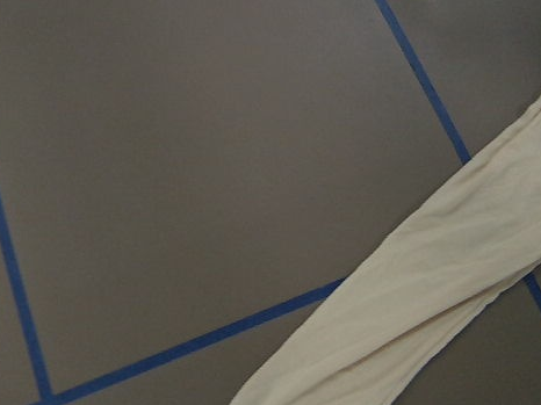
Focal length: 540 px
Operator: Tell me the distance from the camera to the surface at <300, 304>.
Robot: 44.9 cm.
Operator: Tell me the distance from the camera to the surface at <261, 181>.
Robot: 47.9 cm.
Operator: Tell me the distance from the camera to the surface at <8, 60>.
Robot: 50.8 cm.
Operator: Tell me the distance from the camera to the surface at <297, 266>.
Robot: 45.8 cm.
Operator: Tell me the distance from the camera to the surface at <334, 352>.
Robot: 43.3 cm.
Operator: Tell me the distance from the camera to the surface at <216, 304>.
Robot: 44.7 cm.
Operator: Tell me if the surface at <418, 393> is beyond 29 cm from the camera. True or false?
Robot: True.
